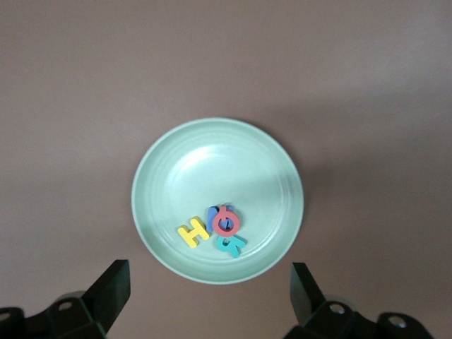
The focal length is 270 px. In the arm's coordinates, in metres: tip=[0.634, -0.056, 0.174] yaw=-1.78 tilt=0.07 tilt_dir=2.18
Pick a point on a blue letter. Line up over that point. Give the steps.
Blue letter: at (213, 212)
Spot straight below the gripper: (227, 202)
Offset right in the picture ≈ -0.016 m
Offset up in the picture ≈ -0.011 m
Picture right, in the arm's axes = (cos(yaw), sin(yaw)) = (cos(-1.78), sin(-1.78)) = (-0.208, -0.978)
Picture up, in the arm's axes = (-sin(yaw), cos(yaw)) = (0.978, -0.208)
Move = offset right · picture right + offset up · picture up = -0.016 · (-0.208, -0.978) + (-0.011) · (0.978, -0.208) = (-0.007, 0.018) m
Target = tip + move = (0.634, -0.056) + (-0.007, 0.018) = (0.627, -0.038) m
Distance to move = √((-0.007)² + 0.018²) = 0.019 m
Lined up to begin with (within 0.02 m)? 0.019 < 0.02, so yes
